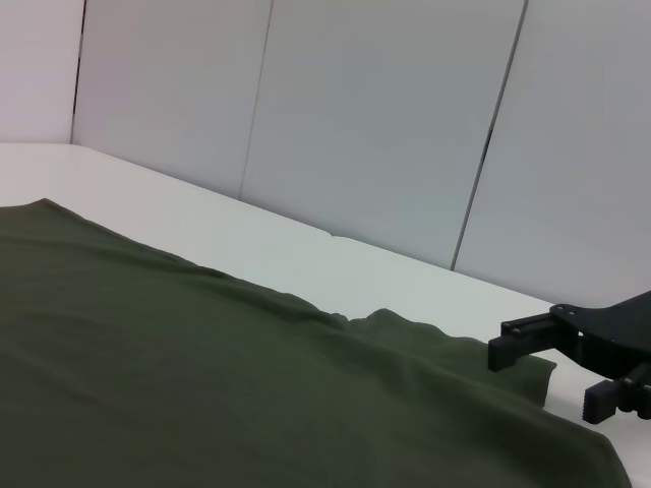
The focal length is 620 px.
the point at (62, 430) or the point at (37, 288) nearer to camera the point at (62, 430)
distance camera the point at (355, 412)
(Unit: cm) around 43.0 cm
dist the point at (151, 78) to the point at (355, 412), in cm? around 83.3 cm
